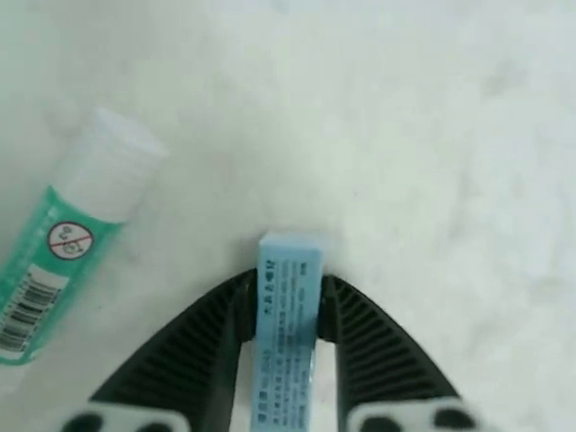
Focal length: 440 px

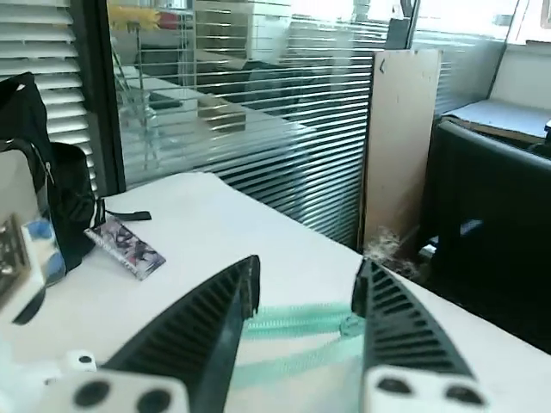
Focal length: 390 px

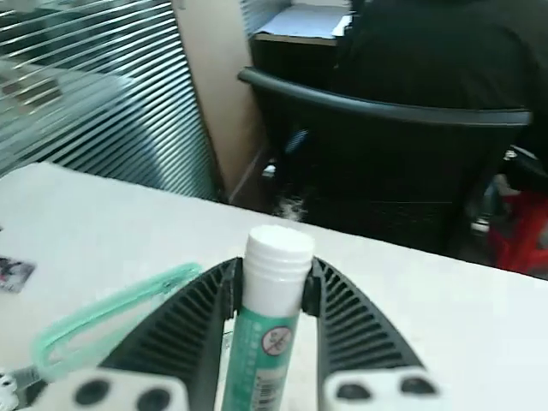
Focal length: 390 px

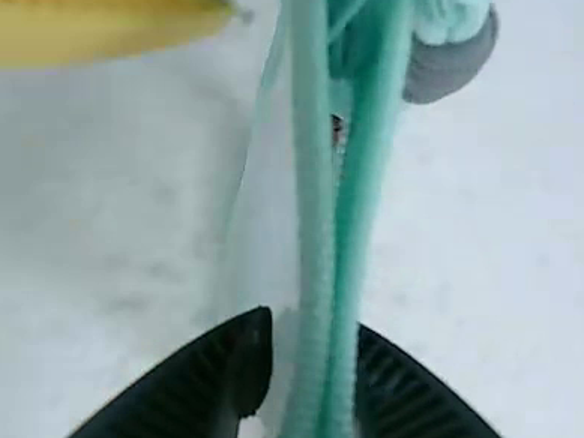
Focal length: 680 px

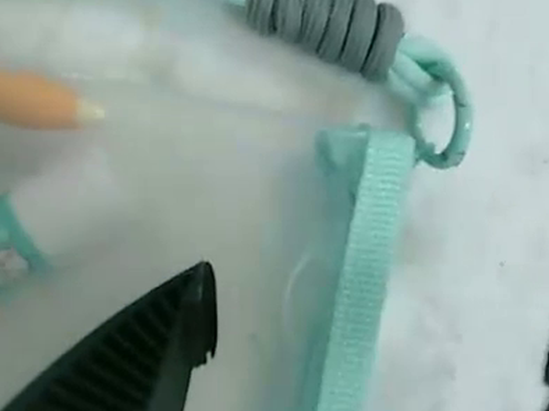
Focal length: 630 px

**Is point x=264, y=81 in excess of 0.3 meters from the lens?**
No

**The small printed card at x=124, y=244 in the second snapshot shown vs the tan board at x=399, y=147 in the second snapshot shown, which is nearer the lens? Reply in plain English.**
In the comparison between the small printed card at x=124, y=244 in the second snapshot shown and the tan board at x=399, y=147 in the second snapshot shown, the closer to the camera is the small printed card.

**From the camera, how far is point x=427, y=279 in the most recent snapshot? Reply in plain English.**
Point x=427, y=279 in the most recent snapshot lies at roughly 0.148 meters from the camera.

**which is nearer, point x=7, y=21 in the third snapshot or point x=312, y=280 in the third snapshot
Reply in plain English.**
For point x=7, y=21 in the third snapshot versus point x=312, y=280 in the third snapshot, closer to the camera is point x=312, y=280 in the third snapshot.

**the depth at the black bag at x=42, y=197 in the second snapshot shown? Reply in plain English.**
Judging by eye, the black bag at x=42, y=197 in the second snapshot shown is 0.426 meters from the camera.

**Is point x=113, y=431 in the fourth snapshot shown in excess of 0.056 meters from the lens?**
Yes

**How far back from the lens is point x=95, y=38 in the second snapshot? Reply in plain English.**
Judging by eye, point x=95, y=38 in the second snapshot is 0.587 meters from the camera.

